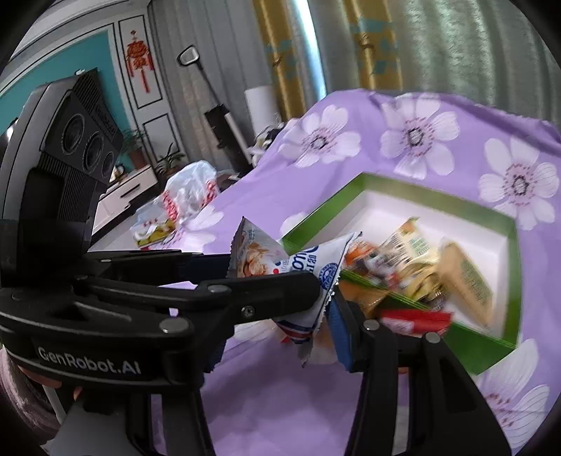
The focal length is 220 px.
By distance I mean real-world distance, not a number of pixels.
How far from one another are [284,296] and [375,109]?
1.886 feet

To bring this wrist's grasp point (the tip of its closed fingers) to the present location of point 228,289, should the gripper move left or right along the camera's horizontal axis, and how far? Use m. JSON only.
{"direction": "left", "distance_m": 0.018}

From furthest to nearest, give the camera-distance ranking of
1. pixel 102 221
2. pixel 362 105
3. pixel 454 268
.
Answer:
pixel 102 221, pixel 362 105, pixel 454 268

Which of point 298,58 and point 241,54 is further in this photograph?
point 241,54

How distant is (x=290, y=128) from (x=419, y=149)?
1.300 feet

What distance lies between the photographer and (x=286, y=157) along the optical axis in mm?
577

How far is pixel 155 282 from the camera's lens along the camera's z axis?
0.366 ft

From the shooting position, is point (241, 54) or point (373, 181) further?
point (241, 54)

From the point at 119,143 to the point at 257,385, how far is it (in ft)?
0.78

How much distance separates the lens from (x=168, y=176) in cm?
197.5

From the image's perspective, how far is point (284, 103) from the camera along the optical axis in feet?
3.59

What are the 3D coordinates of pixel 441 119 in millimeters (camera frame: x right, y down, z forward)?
(380, -261, 356)

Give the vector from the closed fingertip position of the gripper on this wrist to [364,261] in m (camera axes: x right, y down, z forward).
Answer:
(0.081, -0.005, 0.072)

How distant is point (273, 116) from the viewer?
1071 millimetres

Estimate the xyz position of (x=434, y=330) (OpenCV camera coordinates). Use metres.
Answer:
(0.118, 0.078, 0.121)

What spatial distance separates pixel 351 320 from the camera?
7.6 cm

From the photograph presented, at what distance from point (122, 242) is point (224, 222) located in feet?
5.69

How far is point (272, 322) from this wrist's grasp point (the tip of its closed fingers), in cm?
12.8

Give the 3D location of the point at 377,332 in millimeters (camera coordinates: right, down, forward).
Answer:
(35, 38, 68)

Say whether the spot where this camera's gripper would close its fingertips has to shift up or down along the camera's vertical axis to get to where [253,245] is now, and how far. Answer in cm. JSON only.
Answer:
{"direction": "up", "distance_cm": 2.8}

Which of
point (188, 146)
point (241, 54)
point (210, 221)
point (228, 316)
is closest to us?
point (228, 316)

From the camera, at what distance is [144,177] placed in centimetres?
173.4

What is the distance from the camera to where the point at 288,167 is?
559 mm

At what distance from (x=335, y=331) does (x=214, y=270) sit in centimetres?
8.2

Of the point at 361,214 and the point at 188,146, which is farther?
the point at 188,146

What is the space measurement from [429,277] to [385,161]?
0.43m

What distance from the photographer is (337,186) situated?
43.7cm
